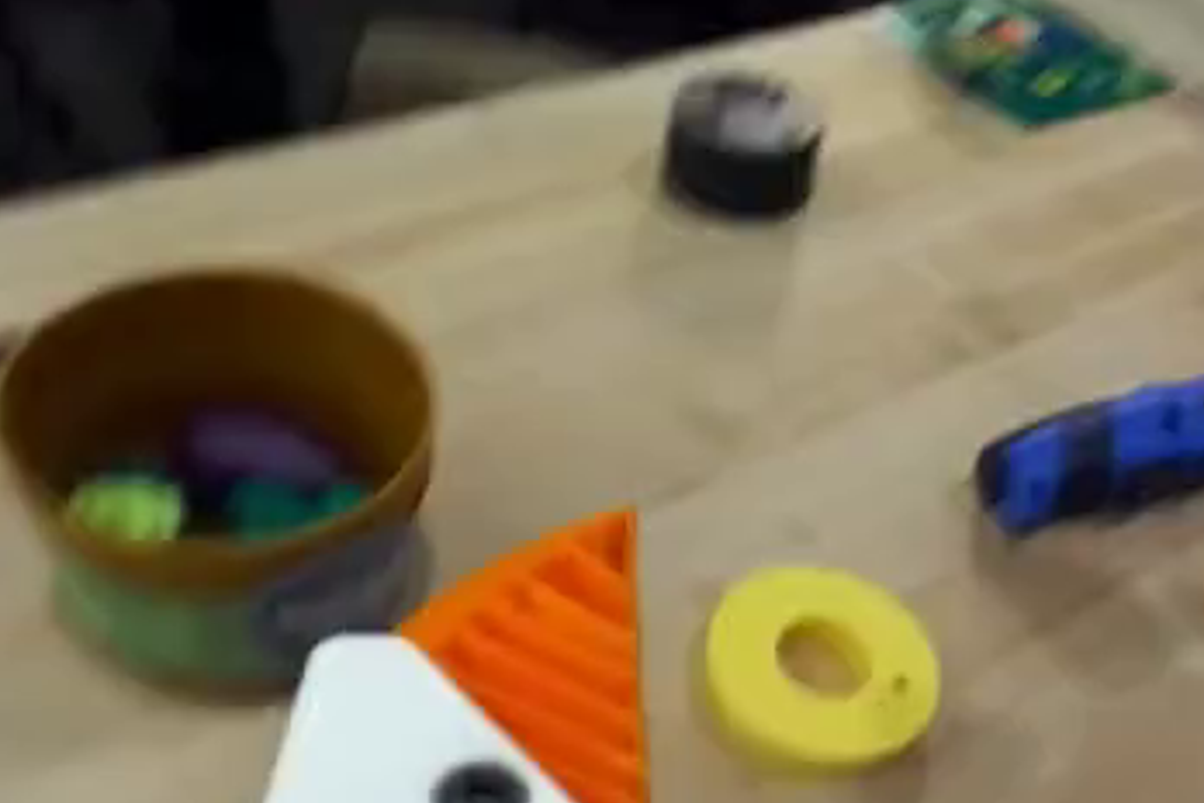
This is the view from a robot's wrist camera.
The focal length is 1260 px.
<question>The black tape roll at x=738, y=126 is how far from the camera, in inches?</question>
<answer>The estimated depth of the black tape roll at x=738, y=126 from the camera is 26.8 inches.</answer>
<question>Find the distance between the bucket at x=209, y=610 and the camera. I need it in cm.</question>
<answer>Relative to the camera, the bucket at x=209, y=610 sits at a depth of 38.6 centimeters.</answer>
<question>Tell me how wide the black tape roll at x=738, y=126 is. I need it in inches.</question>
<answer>The width of the black tape roll at x=738, y=126 is 3.1 inches.</answer>
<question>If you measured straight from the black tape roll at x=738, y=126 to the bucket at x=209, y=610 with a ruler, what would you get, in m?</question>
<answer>Measured in 3D, the distance from the black tape roll at x=738, y=126 to the bucket at x=209, y=610 is 0.418 meters.</answer>
